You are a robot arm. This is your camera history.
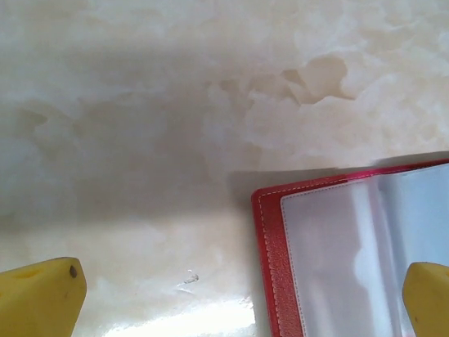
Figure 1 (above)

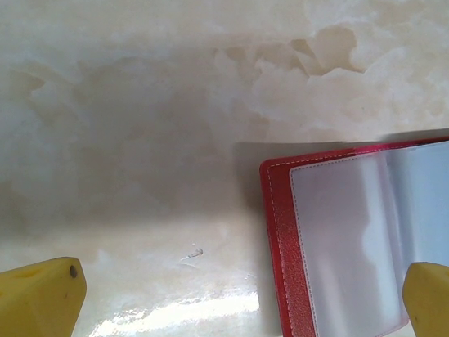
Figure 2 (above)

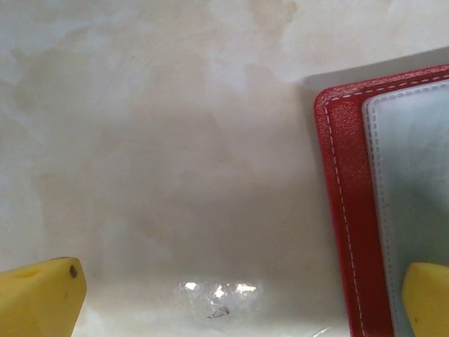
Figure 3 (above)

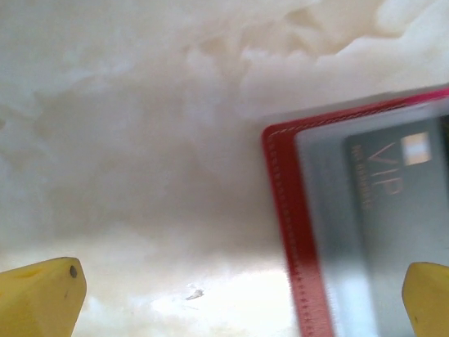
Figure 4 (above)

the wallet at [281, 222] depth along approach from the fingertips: 38 millimeters.
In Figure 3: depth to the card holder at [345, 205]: 95 millimeters.
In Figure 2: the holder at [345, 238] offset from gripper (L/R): 54 millimeters right.
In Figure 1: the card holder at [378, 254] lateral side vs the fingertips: Right.
